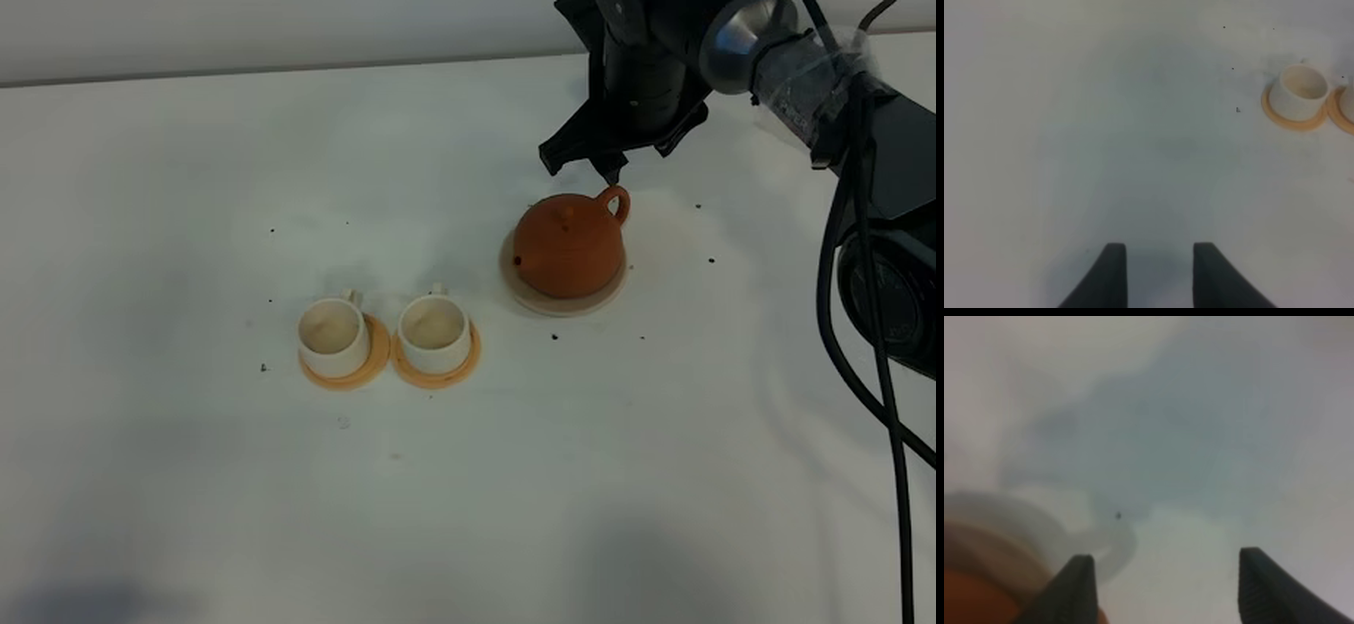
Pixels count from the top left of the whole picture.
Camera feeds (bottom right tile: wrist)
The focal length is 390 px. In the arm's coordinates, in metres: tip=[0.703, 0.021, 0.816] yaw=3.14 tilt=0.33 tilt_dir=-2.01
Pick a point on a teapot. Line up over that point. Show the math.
Teapot: pixel (969, 598)
Going straight down, the gripper lands at: (1134, 526)
Gap right in the image ≈ -0.068 m
Gap up in the image ≈ -0.028 m
Image right, in the arm's axes = (cos(yaw), sin(yaw)) = (cos(3.14), sin(3.14)) = (-1.000, 0.002)
Image up, in the arm's axes = (-sin(yaw), cos(yaw)) = (-0.002, -1.000)
Move = gap right * image right + gap up * image up = -0.068 * (-1.000, 0.002) + (-0.028) * (-0.002, -1.000) = (0.068, 0.028) m
Target = tip + move = (0.703, 0.021) + (0.068, 0.028) = (0.771, 0.049) m
Distance to move = sqrt(0.068^2 + 0.028^2) = 0.074 m
Lined up to begin with (within 0.02 m)? 0.074 >= 0.02, so no
